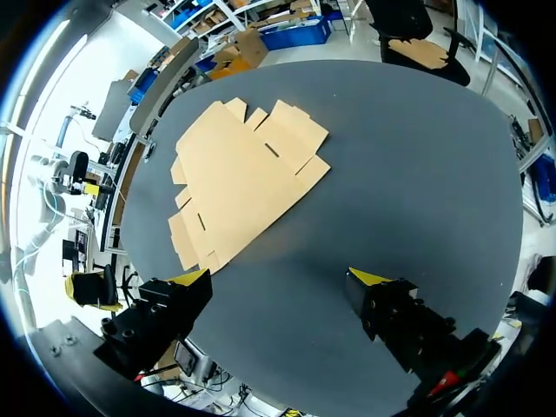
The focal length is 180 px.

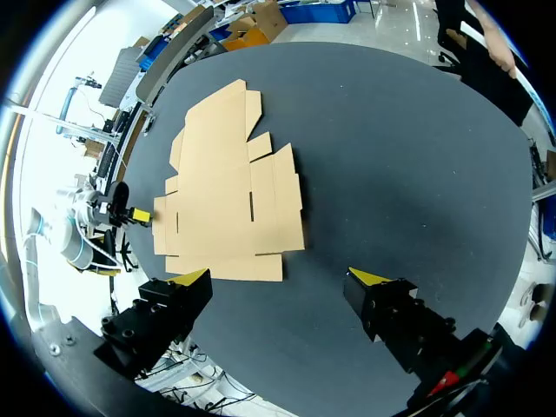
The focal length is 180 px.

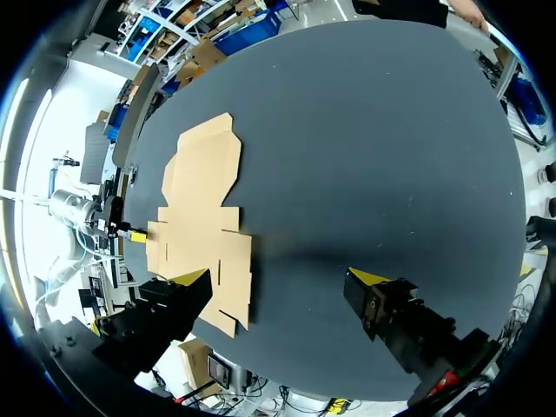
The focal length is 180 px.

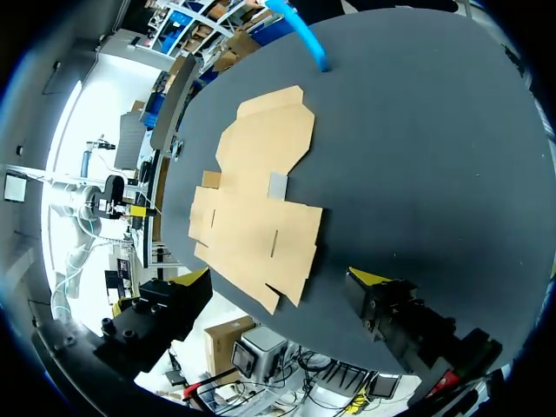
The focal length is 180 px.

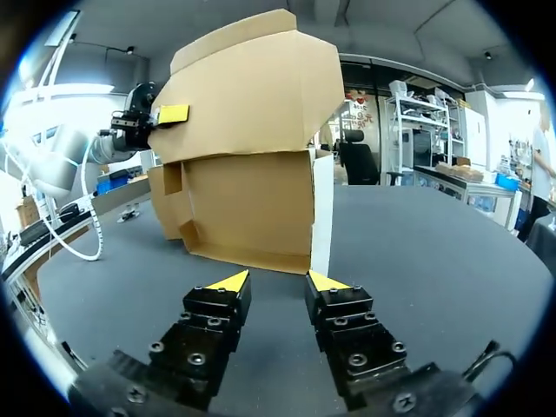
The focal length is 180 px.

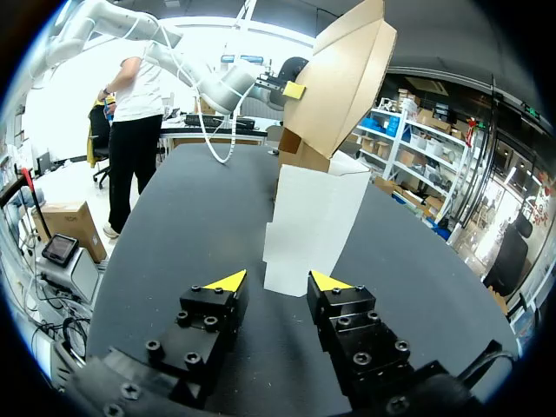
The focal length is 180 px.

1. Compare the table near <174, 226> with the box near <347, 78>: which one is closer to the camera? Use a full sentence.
Between the table near <174, 226> and the box near <347, 78>, the lens is nearest to the box.
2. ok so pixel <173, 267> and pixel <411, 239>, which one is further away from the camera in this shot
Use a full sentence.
Depth comparison of pixel <173, 267> and pixel <411, 239>: the farther is pixel <411, 239>.
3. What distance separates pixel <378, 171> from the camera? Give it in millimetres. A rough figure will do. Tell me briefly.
The distance from the camera to pixel <378, 171> is 2793 mm.
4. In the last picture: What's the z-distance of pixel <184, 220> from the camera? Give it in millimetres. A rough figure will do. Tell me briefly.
Pixel <184, 220> lies at roughly 246 mm from the camera.
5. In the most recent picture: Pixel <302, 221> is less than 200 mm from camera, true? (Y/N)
Y
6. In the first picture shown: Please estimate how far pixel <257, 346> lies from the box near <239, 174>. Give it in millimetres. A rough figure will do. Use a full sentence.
distance from pixel <257, 346> to the box near <239, 174> is roughly 302 mm
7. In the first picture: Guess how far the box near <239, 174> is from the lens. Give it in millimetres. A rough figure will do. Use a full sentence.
In camera coordinates, the box near <239, 174> has a depth of 326 mm.
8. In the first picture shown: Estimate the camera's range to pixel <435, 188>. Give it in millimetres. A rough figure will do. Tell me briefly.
The distance between the lens and pixel <435, 188> is 182 mm.
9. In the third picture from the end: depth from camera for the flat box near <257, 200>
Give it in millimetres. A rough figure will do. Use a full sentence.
In camera coordinates, the flat box near <257, 200> has a depth of 322 mm.
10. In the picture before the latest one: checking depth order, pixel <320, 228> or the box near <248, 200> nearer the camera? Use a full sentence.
In the depth comparison of pixel <320, 228> and the box near <248, 200>, the closer one is pixel <320, 228>.
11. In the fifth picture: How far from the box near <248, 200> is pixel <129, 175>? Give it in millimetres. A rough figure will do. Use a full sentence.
The segment joining pixel <129, 175> and the box near <248, 200> has a length of 2272 mm.
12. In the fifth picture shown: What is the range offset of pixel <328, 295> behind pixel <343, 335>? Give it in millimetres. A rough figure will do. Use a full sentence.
The camera's distance to pixel <328, 295> is greater than its distance to pixel <343, 335> by 22 mm.
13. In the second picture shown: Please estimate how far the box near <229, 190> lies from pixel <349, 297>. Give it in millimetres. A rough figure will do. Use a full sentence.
The Euclidean distance from the box near <229, 190> to pixel <349, 297> measures 244 mm.
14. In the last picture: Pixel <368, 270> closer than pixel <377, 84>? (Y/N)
N
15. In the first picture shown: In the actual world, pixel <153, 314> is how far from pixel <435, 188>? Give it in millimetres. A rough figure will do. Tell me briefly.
Going straight from pixel <153, 314> to pixel <435, 188> covers 300 mm.
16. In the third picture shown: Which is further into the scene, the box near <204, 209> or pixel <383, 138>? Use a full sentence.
Of the pair the box near <204, 209> and pixel <383, 138>, the one farther out is the box near <204, 209>.
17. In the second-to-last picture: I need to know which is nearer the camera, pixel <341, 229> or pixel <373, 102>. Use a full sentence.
Of pixel <341, 229> and pixel <373, 102>, nearest the camera position is pixel <341, 229>.
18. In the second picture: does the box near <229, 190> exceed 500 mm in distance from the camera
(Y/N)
N
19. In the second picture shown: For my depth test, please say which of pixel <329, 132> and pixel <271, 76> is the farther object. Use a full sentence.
Of the two, pixel <329, 132> and pixel <271, 76>, the farther is pixel <271, 76>.
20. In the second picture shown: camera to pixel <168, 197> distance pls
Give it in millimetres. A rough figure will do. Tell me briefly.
The camera is separated from pixel <168, 197> by 372 mm.
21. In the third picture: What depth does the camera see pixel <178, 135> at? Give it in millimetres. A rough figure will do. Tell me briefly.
Pixel <178, 135> lies at roughly 406 mm from the camera.
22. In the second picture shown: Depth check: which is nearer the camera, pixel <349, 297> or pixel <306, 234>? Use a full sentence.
Looking at pixel <349, 297> and pixel <306, 234>, the camera sits closer to pixel <349, 297>.
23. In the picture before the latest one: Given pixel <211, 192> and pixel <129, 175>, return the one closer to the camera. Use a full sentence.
In the depth comparison of pixel <211, 192> and pixel <129, 175>, the closer one is pixel <211, 192>.
